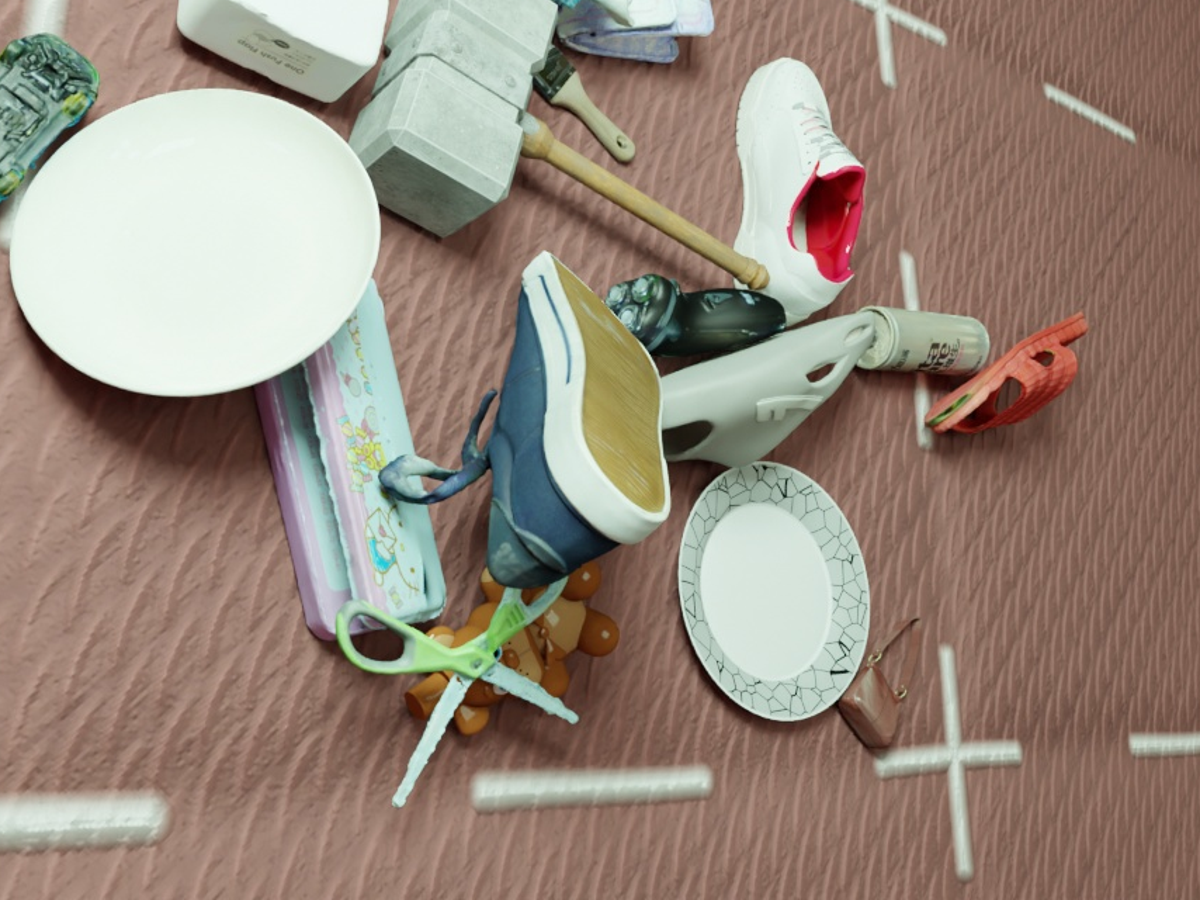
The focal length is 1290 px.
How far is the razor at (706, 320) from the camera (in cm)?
93.2
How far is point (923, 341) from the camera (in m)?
1.09
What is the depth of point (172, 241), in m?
0.67
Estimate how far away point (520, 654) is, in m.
0.74
